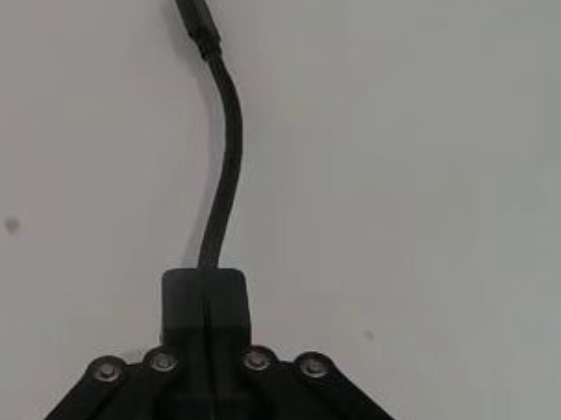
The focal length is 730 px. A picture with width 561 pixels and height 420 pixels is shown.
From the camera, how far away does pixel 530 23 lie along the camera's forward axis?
0.24 metres

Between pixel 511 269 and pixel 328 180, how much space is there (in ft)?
0.18

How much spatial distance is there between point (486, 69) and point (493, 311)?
0.261 ft

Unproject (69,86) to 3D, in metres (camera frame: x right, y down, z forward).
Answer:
(-0.073, -0.043, 0.247)

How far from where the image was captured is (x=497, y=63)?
237 millimetres

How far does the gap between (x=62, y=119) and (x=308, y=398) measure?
0.14 meters

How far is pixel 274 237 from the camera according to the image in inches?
8.43

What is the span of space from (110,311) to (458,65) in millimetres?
131

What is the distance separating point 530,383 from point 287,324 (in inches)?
2.45

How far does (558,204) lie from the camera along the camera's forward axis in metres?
0.21

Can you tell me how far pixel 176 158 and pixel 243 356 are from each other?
3.72 inches

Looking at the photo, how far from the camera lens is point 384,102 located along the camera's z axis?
0.23 metres

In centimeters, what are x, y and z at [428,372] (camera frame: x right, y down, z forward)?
(3.7, 4.2, 19.2)

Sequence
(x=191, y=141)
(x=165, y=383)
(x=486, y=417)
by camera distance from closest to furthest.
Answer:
(x=165, y=383), (x=486, y=417), (x=191, y=141)

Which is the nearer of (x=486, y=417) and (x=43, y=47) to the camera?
(x=486, y=417)

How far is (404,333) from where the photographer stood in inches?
7.76

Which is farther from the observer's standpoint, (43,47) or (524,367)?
(43,47)

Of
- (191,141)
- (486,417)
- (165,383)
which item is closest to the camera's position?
(165,383)

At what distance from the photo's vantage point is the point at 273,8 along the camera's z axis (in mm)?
258

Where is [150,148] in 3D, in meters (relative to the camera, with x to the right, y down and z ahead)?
(-0.042, -0.020, 0.232)

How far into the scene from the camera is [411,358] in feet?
0.64

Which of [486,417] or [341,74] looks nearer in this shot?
[486,417]

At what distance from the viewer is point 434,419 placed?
18.6cm
